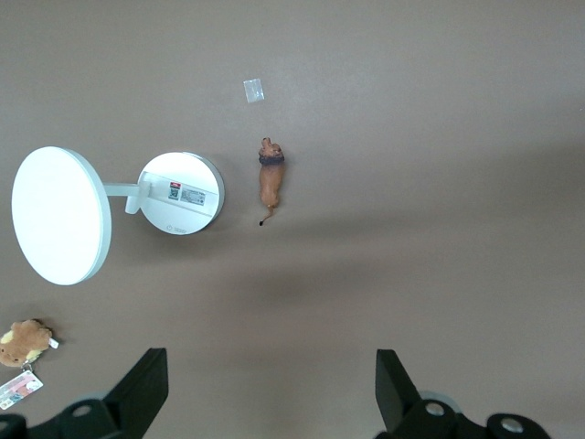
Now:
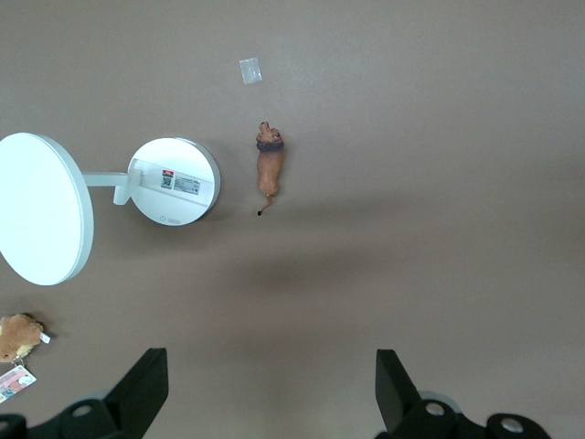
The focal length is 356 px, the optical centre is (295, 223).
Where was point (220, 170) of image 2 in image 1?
[225, 182]
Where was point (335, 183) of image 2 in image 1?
[333, 195]
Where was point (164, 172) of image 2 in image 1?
[172, 184]
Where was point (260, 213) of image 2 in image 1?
[261, 223]
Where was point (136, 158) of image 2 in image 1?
[146, 171]
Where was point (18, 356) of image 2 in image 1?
[27, 360]
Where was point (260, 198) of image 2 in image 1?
[262, 208]
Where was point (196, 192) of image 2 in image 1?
[201, 203]
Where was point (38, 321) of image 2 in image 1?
[48, 327]
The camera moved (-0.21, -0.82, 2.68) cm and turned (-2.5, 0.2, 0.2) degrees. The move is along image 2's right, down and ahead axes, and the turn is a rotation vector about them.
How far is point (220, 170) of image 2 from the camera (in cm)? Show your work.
In image 1: (225, 182)
Lens distortion: small
Corrected for the turn = (225, 182) rotated by (2.5, -0.2, -0.2) degrees = (223, 166)
Disparity in y = 166 - 170 = -4 px, too small to triangulate
Depth ≈ 50.0 cm
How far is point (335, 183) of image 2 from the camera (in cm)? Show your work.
In image 1: (333, 195)
Lens distortion: small
Corrected for the turn = (333, 195) rotated by (2.5, -0.2, -0.2) degrees = (332, 179)
Disparity in y = 179 - 183 = -4 px, too small to triangulate
Depth ≈ 50.4 cm
